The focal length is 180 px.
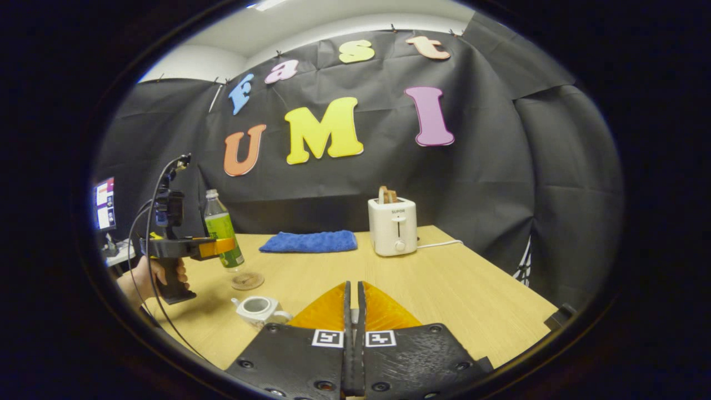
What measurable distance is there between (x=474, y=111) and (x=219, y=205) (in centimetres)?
92.6

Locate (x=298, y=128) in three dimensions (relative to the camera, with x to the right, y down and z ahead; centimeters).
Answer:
(-27.8, -40.3, 71.9)

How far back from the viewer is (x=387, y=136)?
64.1 centimetres

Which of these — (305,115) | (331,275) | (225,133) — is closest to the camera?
(331,275)

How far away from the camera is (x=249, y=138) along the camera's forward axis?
76.5 cm

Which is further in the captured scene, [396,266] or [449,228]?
[449,228]

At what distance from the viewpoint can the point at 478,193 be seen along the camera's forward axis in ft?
1.93

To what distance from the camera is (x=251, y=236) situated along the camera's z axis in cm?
75.4

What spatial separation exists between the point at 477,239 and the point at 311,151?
0.83 meters

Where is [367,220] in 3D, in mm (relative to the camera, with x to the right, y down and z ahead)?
(40, 74, 718)

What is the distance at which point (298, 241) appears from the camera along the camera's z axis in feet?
2.03

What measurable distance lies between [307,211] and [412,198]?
1.458ft

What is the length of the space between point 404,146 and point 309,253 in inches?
21.92

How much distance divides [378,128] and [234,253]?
0.68 meters

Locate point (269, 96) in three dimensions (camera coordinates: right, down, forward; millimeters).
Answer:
(-494, -687, 723)

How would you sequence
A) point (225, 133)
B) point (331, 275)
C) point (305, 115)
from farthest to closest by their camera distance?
point (225, 133), point (305, 115), point (331, 275)

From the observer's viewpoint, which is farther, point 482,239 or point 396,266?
point 482,239

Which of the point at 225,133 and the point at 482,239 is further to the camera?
the point at 225,133

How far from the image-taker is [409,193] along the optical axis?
0.67m

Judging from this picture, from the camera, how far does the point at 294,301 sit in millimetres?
280

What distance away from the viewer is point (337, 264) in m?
0.46

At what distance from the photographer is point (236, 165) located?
781 millimetres

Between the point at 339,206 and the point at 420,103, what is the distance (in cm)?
59.1
